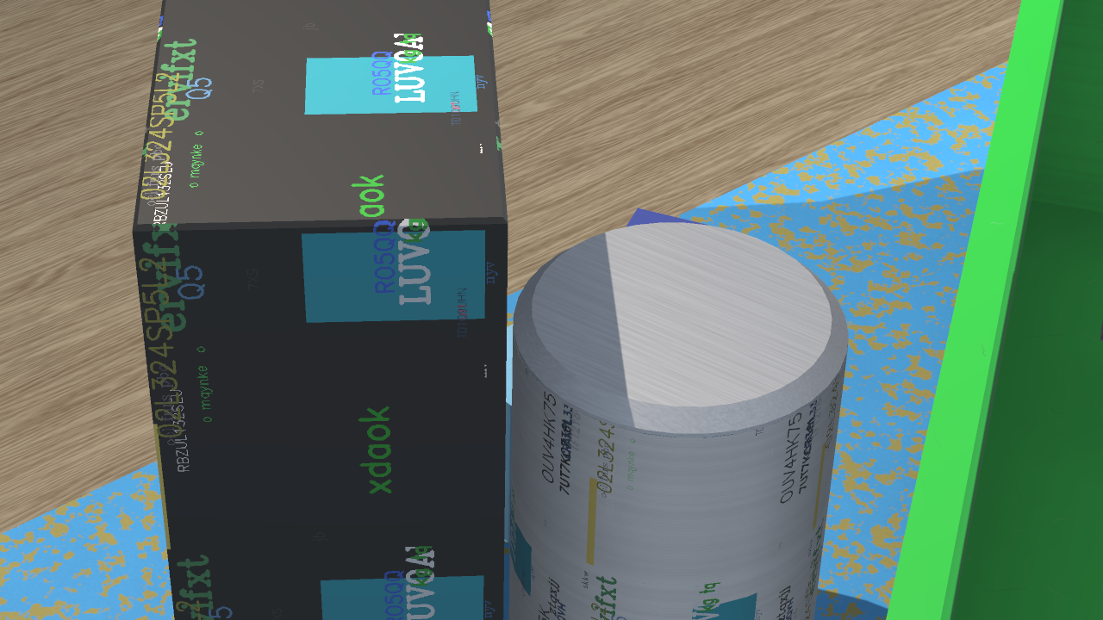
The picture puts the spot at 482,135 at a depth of 16 inches.
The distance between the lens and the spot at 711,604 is 21 inches.
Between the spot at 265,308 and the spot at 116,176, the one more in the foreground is the spot at 265,308.
